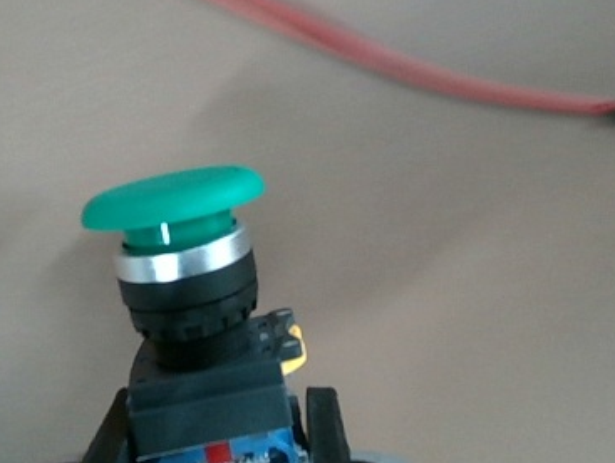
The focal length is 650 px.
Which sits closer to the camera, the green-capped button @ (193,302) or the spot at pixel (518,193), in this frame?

The green-capped button @ (193,302) sits closer.

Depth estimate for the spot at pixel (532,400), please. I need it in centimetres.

23.6 centimetres.

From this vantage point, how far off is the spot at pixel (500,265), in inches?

It's about 8.8 inches away.

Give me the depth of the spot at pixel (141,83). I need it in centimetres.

The spot at pixel (141,83) sits about 18.4 centimetres away.

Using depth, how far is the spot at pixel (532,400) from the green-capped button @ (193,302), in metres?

0.155 metres

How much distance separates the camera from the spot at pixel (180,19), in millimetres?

About 182 millimetres from the camera.

